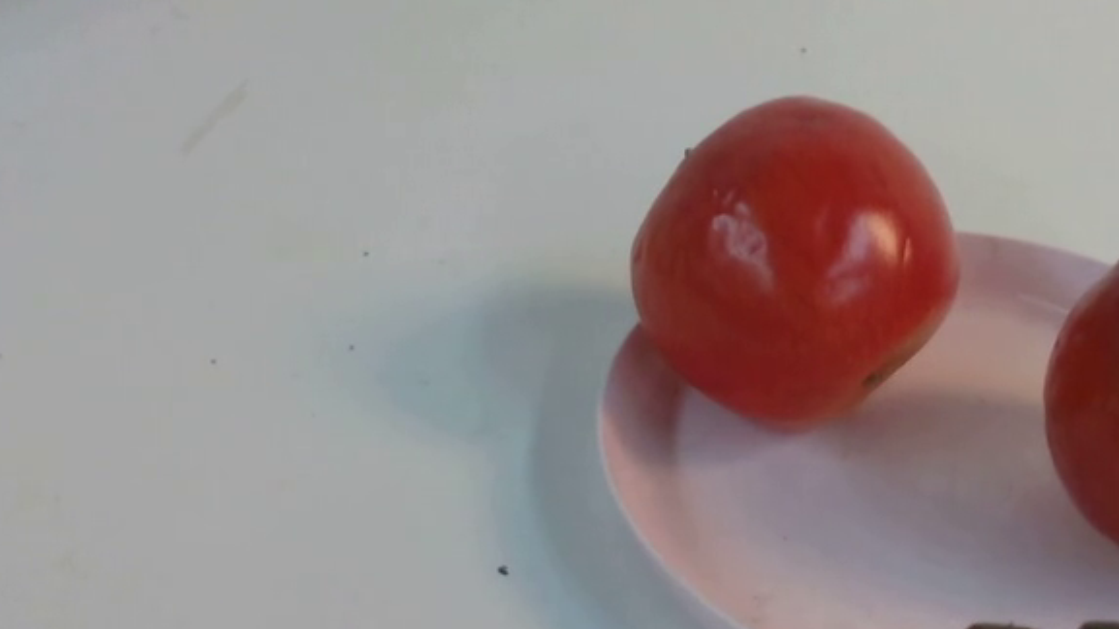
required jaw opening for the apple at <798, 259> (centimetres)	7.7
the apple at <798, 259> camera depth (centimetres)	27.4
